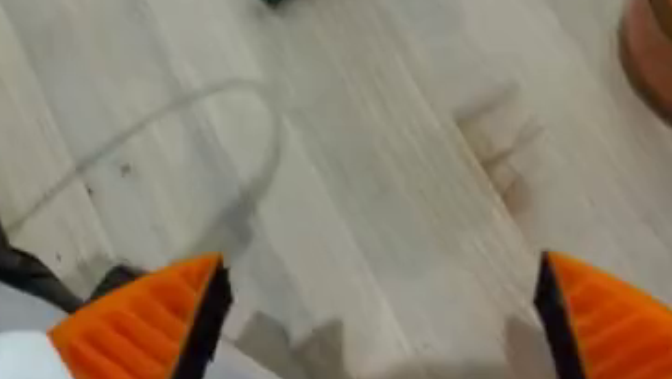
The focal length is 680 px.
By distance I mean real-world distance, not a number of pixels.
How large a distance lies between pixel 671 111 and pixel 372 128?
180 millimetres

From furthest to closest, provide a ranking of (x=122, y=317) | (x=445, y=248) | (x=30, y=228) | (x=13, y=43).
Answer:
1. (x=13, y=43)
2. (x=30, y=228)
3. (x=445, y=248)
4. (x=122, y=317)

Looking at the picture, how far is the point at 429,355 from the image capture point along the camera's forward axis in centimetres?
39.4

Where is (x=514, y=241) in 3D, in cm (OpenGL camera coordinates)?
(10.8, -3.2, -40.6)

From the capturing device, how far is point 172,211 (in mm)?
436

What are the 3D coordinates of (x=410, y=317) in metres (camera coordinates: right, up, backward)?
(0.045, -0.077, -0.401)

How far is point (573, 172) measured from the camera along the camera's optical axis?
1.353 feet

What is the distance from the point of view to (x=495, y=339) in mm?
392

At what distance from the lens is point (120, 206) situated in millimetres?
441

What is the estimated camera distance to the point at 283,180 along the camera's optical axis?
0.43 m

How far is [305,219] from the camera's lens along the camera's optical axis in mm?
424

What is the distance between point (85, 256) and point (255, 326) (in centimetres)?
12.0

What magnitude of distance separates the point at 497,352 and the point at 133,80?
0.965 feet

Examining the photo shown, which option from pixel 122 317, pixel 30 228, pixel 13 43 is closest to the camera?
pixel 122 317

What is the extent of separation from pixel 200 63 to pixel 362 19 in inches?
4.40

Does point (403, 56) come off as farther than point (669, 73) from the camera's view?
Yes

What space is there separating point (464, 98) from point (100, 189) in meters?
0.24

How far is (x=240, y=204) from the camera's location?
1.416 feet

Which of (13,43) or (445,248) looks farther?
(13,43)

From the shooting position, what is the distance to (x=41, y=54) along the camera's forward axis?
47.6 centimetres

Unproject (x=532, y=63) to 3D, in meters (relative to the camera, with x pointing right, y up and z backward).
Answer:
(0.126, 0.080, -0.434)

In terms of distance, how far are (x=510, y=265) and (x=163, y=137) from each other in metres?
0.24
